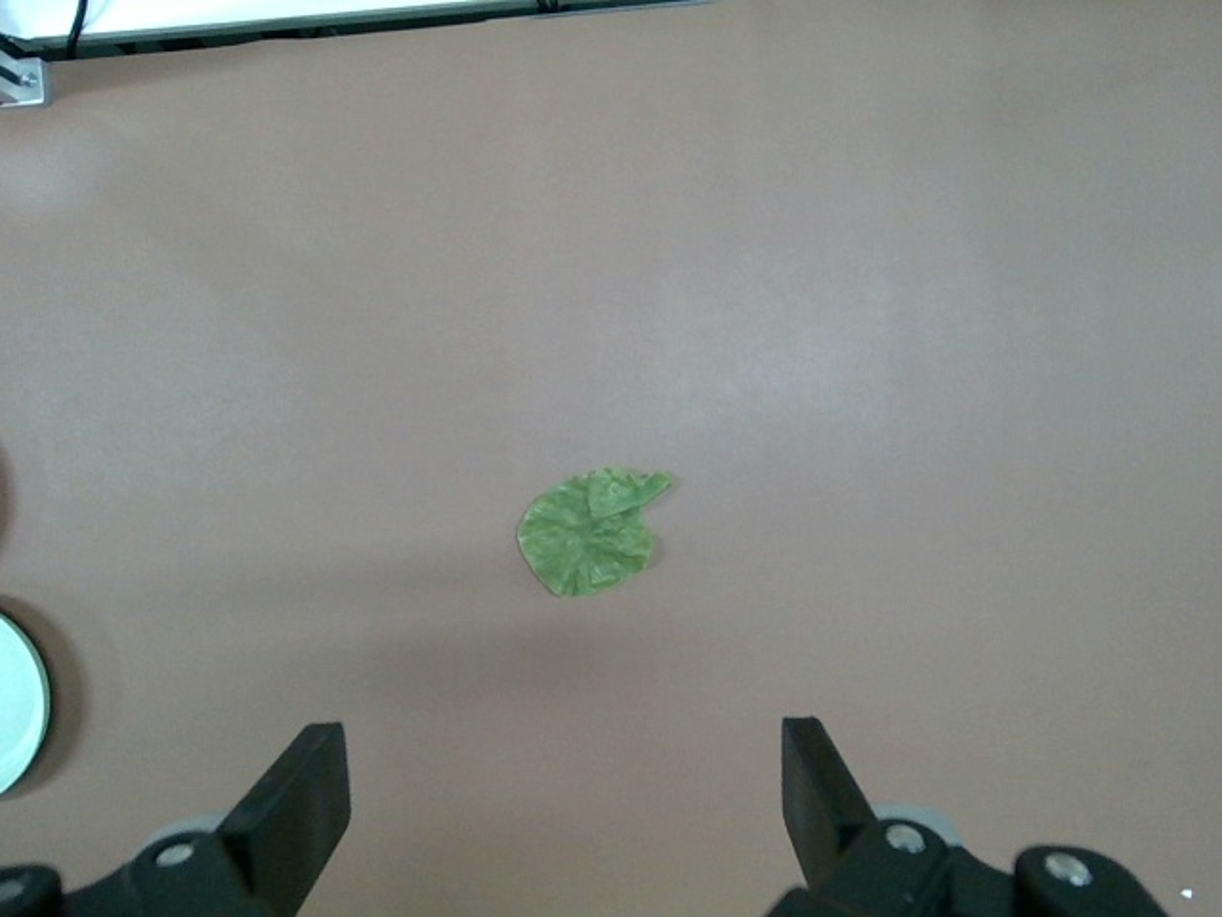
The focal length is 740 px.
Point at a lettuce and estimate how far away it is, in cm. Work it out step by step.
Pixel: (590, 532)
Edges: (582, 474), (618, 583)
Size in the image = √((618 − 582)² + (583 − 474)²) = 115 px
Physical size ≈ 10.0 cm
Distance from the camera = focal length × physical size ÷ size in the image = 740 × 10.0 ÷ 115 = 64.3 cm
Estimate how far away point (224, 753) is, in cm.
67.7
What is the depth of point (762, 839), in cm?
65.0
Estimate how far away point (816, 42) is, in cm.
61.8
